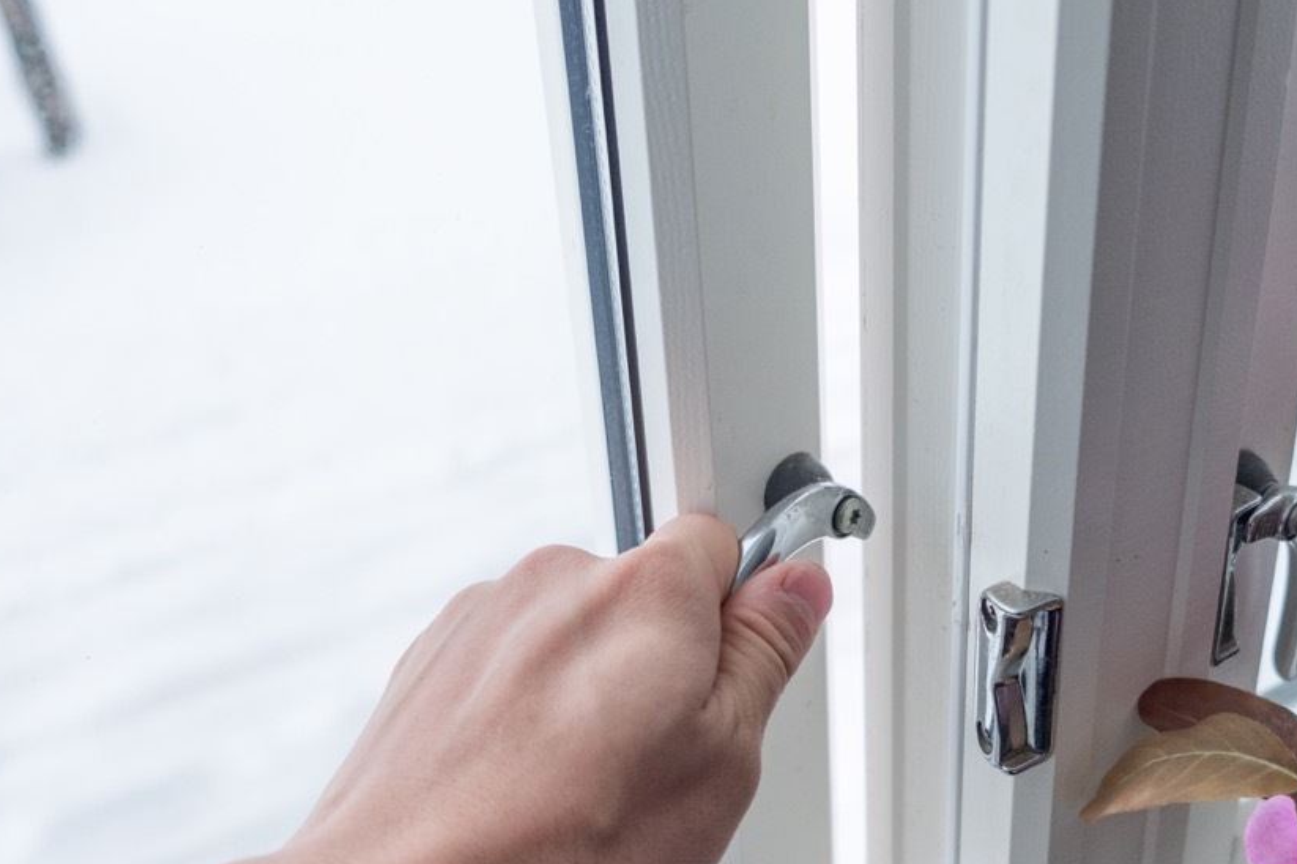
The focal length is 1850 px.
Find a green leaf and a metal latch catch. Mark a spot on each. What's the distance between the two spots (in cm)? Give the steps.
Green leaf: pixel (1200, 768), depth ≈ 63.5 cm
Metal latch catch: pixel (1017, 675), depth ≈ 64.2 cm
Offset in the image plane ≈ 7.0 cm
Depth offset = 64.2 − 63.5 = 0.7 cm
Straight-line distance = √(offset in the image plane² + depth offset²) = √(7.0² + 0.7²) = 7.0 cm
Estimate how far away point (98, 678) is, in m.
0.593
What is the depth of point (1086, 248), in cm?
57.5
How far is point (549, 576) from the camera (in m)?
0.636
